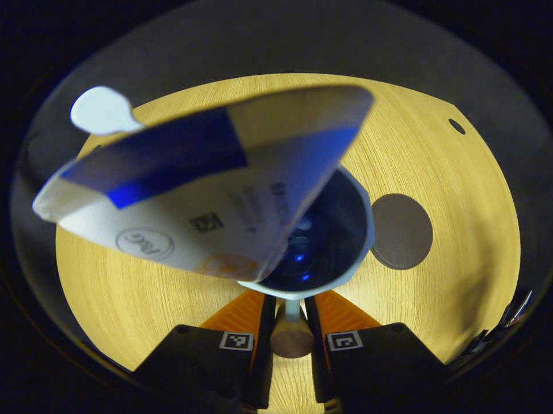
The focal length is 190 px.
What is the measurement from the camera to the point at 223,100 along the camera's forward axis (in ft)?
0.865

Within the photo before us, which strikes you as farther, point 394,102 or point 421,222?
point 394,102

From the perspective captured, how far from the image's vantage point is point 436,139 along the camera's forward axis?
21.8 centimetres

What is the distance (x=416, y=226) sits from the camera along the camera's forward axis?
0.586 ft

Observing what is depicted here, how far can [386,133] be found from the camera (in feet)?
0.725

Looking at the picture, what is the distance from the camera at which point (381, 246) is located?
17.5 cm

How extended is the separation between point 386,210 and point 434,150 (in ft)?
0.578

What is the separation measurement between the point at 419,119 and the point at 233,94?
1.161 ft

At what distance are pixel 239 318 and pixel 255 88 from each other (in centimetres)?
36.5

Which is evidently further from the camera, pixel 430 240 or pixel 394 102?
pixel 394 102

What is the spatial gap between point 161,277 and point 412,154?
0.381 meters

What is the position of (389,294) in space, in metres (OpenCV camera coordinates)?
(0.125, 0.111, 0.156)

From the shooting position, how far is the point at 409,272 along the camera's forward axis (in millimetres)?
162

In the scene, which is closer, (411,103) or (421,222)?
(421,222)

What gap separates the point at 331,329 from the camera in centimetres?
7.3

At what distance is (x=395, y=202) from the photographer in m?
0.190

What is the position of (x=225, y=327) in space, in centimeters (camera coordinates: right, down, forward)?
(-2.9, 7.3, 7.6)
